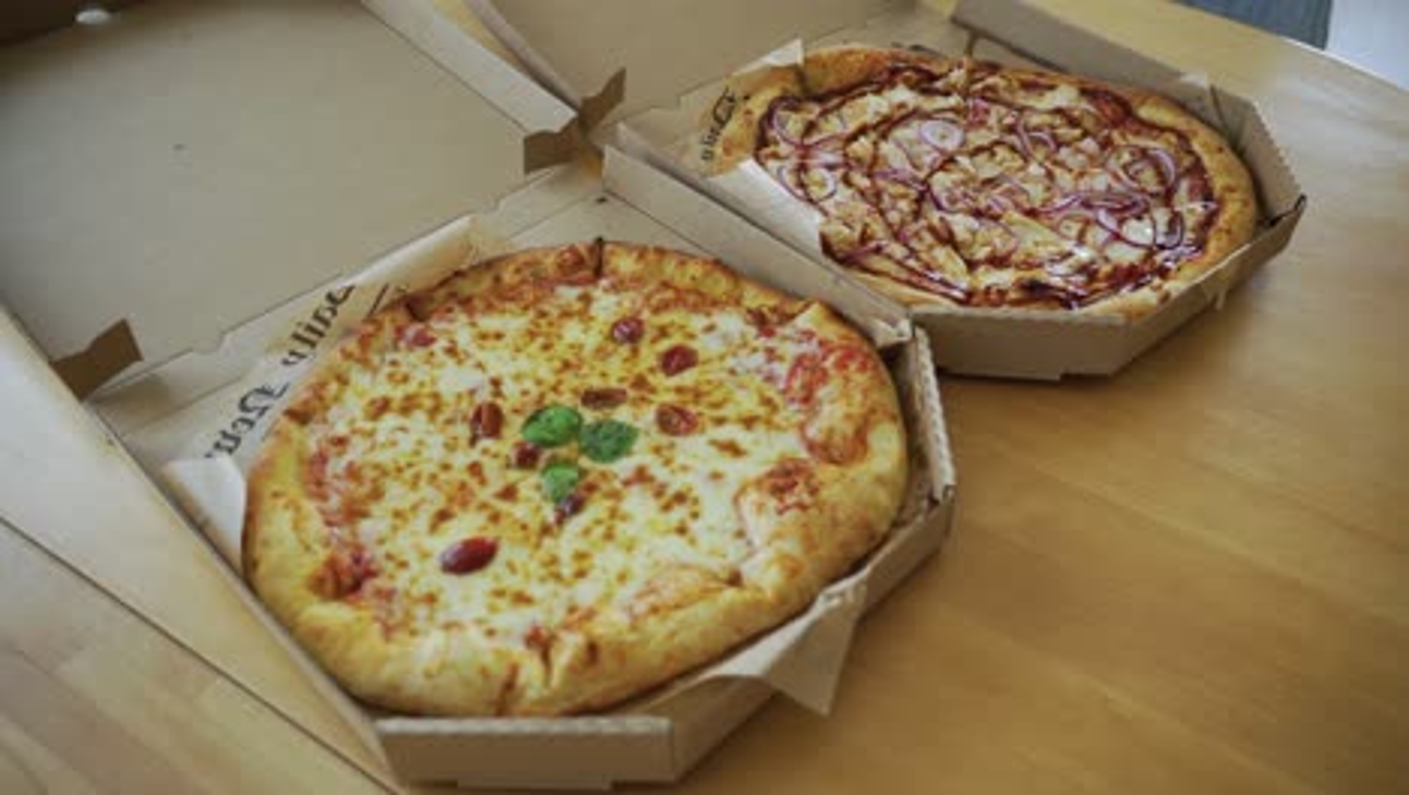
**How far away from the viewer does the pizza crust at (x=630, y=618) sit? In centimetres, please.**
I'd say 89.4 cm.

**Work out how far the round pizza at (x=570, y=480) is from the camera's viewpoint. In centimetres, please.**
The camera is 97.9 cm from the round pizza at (x=570, y=480).

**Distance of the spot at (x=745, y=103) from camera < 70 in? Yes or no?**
yes

